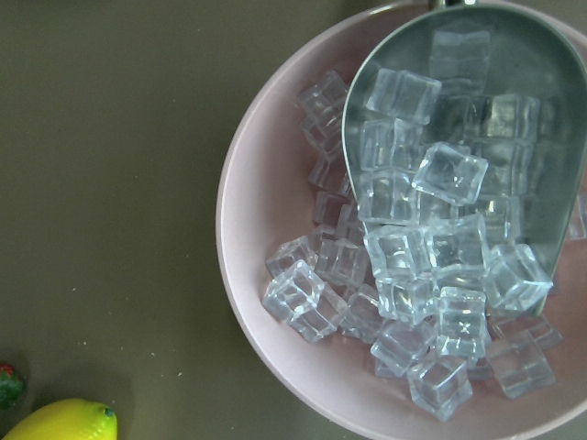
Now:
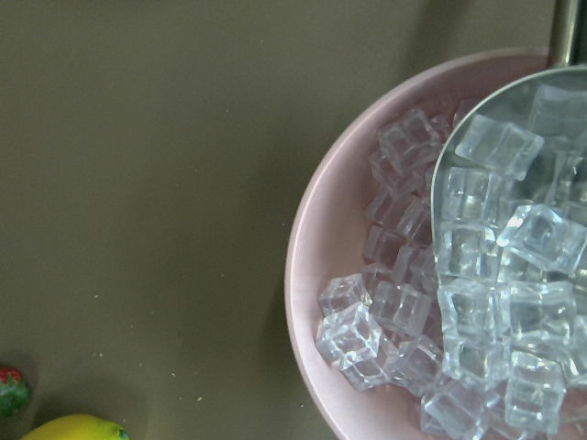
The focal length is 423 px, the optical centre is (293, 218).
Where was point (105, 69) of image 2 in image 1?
[56, 74]
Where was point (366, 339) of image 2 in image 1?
[307, 292]
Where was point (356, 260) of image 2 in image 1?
[306, 225]
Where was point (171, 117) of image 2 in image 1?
[121, 112]
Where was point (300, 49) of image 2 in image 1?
[234, 33]
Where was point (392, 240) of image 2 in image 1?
[333, 201]
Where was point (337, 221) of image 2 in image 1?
[278, 188]
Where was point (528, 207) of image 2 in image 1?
[432, 148]
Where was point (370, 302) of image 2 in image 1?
[316, 260]
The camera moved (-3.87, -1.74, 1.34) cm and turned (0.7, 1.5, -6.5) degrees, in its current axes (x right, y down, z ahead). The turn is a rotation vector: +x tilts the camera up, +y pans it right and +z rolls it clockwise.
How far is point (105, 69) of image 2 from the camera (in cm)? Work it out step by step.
Match in image 1: (56, 74)
Lens distortion: small
With the camera's turn undone = (56, 74) rotated by (-0.7, -1.5, 6.5) degrees = (60, 51)
Disparity in x = 60 − 105 = -45 px
Pixels from centre = 60 − 293 = -233 px
Depth = (focal length × move right − pixels from centre × move ahead) / disparity = (423 × (-3.87) − (-233) × 1.34) / (-45) = (-1637.01 − (-312.22)) / (-45) = -1324.79 / (-45) = 29.4 cm
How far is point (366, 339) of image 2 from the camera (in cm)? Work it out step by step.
Match in image 1: (307, 292)
Lens distortion: small
With the camera's turn undone = (307, 292) rotated by (-0.7, -1.5, 6.5) degrees = (287, 298)
Disparity in x = 287 − 366 = -79 px
Pixels from centre = 287 − 293 = -6 px
Depth = (focal length × move right − pixels from centre × move ahead) / disparity = (423 × (-3.87) − (-6) × 1.34) / (-79) = (-1637.01 − (-8.04)) / (-79) = -1628.97 / (-79) = 20.6 cm
